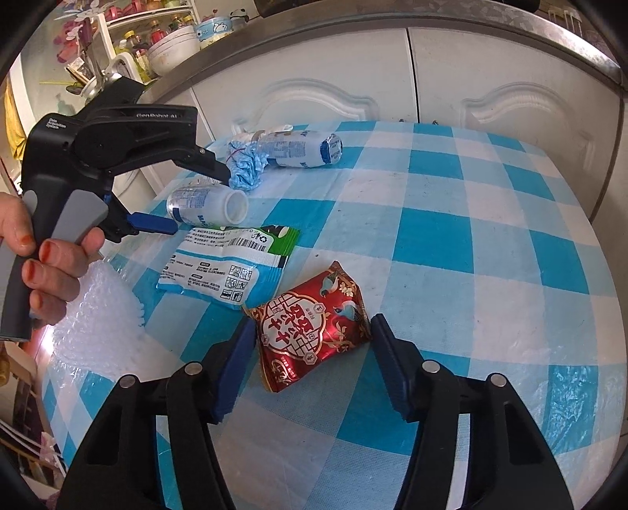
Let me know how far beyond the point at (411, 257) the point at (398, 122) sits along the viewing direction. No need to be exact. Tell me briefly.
155 mm farther.

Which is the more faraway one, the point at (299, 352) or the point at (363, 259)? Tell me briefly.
the point at (363, 259)

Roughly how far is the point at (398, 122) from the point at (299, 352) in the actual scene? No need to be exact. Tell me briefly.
Looks like 345 mm.

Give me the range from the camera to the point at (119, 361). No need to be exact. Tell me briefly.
It's roughly 141 mm from the lens.

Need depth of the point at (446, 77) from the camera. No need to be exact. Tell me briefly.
Approximately 227 mm.

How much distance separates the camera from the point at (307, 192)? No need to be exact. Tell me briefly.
I'd say 224 mm.

